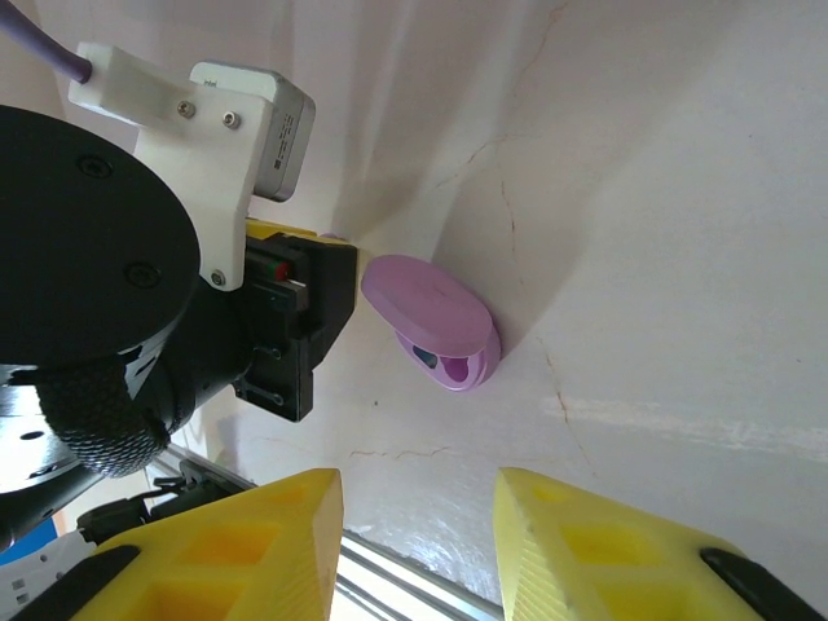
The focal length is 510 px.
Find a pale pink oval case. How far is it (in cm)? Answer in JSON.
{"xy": [444, 326], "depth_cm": 19.0}
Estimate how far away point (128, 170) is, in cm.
10.5
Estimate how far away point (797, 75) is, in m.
0.133
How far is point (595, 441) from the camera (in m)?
0.202
